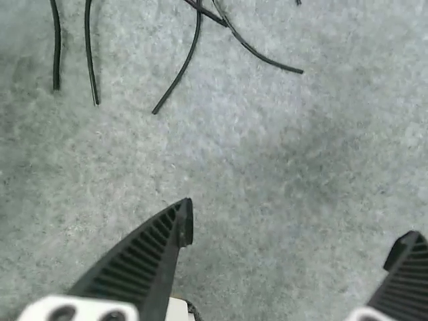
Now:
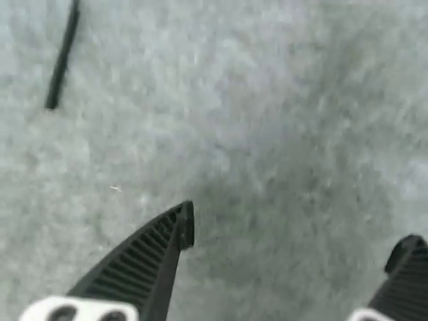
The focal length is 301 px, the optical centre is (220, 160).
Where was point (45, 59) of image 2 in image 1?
[160, 85]
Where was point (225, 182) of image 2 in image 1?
[229, 182]
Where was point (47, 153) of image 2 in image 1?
[145, 135]
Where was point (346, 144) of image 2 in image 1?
[293, 185]
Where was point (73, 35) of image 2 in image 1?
[178, 78]
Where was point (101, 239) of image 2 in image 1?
[158, 188]
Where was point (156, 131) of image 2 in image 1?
[204, 144]
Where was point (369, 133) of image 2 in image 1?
[306, 184]
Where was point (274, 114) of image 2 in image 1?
[265, 157]
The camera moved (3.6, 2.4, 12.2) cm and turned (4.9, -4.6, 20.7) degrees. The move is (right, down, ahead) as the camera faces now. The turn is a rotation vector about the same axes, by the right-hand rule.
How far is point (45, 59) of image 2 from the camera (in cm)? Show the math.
Match in image 1: (160, 85)
Lens distortion: small
Corrected for the turn = (160, 85) rotated by (-4.9, 4.6, -20.7) degrees = (168, 133)
Disparity in x = 168 - 45 = 123 px
Pixels from centre = 168 - 220 = -52 px
Depth = (focal length · move right - pixels from centre · move ahead) / disparity = (301 · 3.6 - (-52) · 12.2) / 123 = (1083.6 - (-634.4)) / 123 = 1718 / 123 = 14.0 cm
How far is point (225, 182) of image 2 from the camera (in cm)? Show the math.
Match in image 1: (229, 182)
Lens distortion: small
Corrected for the turn = (229, 182) rotated by (-4.9, 4.6, -20.7) degrees = (265, 199)
Disparity in x = 265 - 225 = 40 px
Pixels from centre = 265 - 220 = 45 px
Depth = (focal length · move right - pixels from centre · move ahead) / disparity = (301 · 3.6 - 45 · 12.2) / 40 = (1083.6 - 549) / 40 = 534.6 / 40 = 13.4 cm
